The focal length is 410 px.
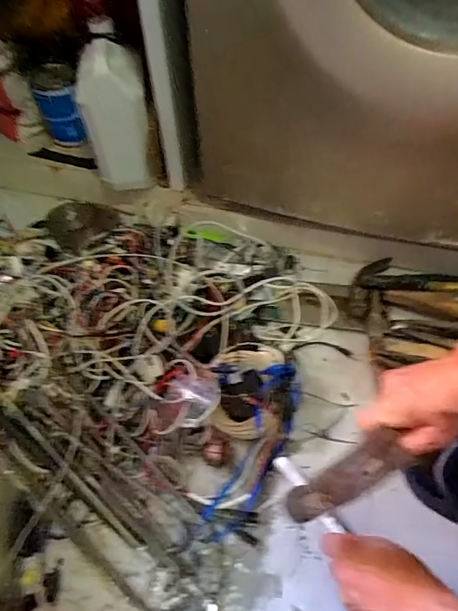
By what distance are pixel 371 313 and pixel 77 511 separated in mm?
511

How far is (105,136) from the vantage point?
0.681 m

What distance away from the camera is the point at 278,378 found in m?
0.564

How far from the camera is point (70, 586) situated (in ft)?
1.618

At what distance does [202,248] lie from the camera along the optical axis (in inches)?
29.18

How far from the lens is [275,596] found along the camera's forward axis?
482 millimetres

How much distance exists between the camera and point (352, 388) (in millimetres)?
616

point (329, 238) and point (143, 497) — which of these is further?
point (329, 238)

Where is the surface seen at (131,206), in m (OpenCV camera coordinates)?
(-0.194, -0.197, 0.808)

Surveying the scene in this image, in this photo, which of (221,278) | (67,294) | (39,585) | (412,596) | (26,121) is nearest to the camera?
(412,596)

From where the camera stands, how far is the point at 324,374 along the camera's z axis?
2.065 feet

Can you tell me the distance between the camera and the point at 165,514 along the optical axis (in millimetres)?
516

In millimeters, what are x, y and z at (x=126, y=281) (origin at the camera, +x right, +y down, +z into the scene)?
(-174, -41, 694)

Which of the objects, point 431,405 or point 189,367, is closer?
point 431,405

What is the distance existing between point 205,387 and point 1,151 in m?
0.644

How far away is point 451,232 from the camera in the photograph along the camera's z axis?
60.7cm

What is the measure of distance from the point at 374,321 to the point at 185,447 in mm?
354

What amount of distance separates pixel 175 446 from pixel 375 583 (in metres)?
0.276

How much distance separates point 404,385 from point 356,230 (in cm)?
33.1

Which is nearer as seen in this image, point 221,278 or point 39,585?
point 39,585

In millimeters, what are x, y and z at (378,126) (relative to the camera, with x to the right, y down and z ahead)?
(191, -228, 521)

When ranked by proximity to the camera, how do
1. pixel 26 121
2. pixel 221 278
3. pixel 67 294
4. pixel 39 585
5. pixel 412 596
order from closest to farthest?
1. pixel 412 596
2. pixel 39 585
3. pixel 67 294
4. pixel 221 278
5. pixel 26 121

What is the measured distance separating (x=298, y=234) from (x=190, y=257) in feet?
0.658
